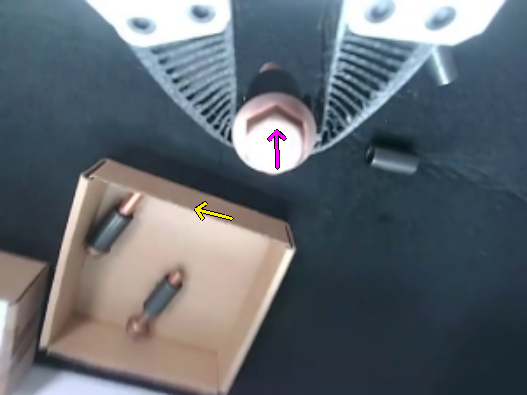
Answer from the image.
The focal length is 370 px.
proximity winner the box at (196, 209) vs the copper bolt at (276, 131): The copper bolt
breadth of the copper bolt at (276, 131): 2.5 cm
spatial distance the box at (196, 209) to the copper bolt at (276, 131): 16.0 cm
